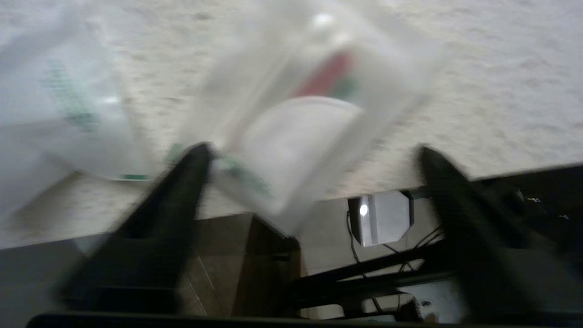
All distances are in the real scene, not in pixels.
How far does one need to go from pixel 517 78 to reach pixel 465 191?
0.174 feet

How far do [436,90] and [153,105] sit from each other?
111 millimetres

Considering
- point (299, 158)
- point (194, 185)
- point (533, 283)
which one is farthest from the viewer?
point (299, 158)

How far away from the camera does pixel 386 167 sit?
13.3 cm

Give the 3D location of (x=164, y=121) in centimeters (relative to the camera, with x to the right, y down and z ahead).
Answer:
(-5.2, -1.9, 12.3)

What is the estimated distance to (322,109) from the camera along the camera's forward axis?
11.4 cm

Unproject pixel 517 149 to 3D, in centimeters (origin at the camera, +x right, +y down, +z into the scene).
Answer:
(9.7, -0.8, 12.7)

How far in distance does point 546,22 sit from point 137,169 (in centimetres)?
15.7

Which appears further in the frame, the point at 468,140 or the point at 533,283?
the point at 468,140

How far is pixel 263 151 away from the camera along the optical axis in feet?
0.40

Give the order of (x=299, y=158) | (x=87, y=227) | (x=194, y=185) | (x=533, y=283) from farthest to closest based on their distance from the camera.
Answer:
(x=87, y=227) > (x=299, y=158) > (x=194, y=185) > (x=533, y=283)

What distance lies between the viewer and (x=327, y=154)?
0.406ft

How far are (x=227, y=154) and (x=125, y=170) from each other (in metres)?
0.04

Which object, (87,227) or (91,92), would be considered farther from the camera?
(87,227)

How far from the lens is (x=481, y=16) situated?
0.10 m

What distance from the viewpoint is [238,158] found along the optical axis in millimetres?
124

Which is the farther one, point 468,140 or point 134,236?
point 468,140

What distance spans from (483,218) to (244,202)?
94mm

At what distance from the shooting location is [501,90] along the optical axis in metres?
0.11

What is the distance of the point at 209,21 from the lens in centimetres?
10.4

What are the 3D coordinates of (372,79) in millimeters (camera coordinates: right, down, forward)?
(30, -32, 109)

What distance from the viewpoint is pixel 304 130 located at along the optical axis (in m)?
0.12

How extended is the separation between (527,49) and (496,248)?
7.8 cm
